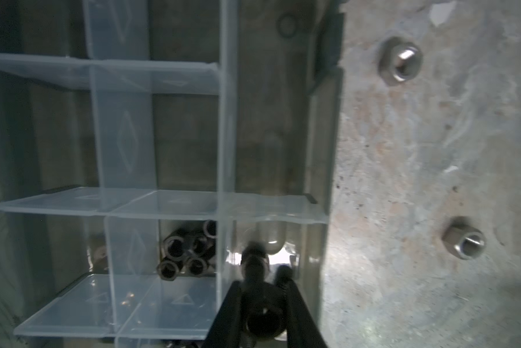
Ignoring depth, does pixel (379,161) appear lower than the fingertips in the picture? no
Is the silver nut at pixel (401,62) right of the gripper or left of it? right
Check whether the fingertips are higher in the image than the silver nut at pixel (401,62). no
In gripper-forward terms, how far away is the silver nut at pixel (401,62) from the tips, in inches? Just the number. 3.9
